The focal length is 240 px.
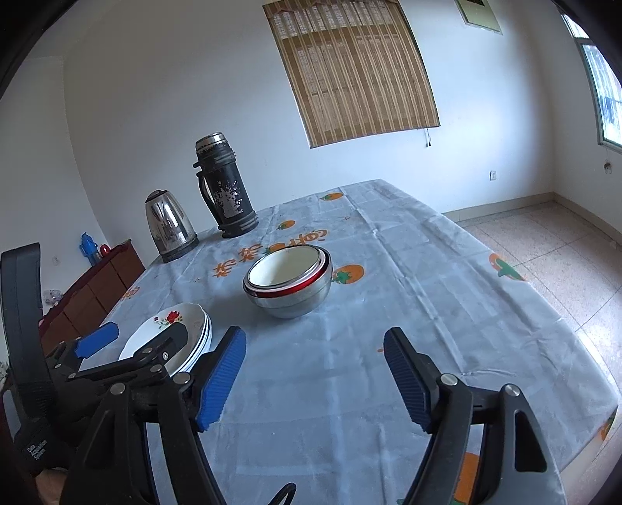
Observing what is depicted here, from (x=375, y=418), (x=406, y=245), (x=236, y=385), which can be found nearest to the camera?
(x=375, y=418)

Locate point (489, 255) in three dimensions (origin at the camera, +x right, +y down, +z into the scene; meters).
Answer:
(0.290, 0.000, 0.311)

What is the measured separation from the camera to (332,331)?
0.927ft

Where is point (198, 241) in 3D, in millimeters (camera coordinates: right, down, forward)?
(-418, -45, 823)

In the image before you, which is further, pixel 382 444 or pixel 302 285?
pixel 302 285

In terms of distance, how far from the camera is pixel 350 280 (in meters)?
0.37

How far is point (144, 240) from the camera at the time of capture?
2143 millimetres

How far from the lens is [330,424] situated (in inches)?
6.96

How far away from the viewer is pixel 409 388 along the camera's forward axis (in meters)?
0.08

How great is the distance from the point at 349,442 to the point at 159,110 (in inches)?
97.51

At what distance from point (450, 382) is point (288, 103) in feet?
6.63

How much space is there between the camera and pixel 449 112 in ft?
5.32

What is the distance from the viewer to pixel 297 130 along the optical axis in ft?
5.74

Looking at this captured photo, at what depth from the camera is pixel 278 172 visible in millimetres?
1906

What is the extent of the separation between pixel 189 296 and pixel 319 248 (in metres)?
0.32

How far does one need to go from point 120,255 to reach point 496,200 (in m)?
4.04

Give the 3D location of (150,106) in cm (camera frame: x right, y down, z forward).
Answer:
(-147.7, -138.4, 152.5)

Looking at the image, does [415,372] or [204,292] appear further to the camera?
[204,292]

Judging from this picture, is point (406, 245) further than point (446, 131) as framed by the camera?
No

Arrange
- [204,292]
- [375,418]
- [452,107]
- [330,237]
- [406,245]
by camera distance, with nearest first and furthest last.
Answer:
[375,418] → [406,245] → [204,292] → [330,237] → [452,107]

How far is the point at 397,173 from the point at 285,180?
0.96 metres

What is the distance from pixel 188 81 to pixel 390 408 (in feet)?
7.79

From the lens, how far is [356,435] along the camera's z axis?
160 millimetres
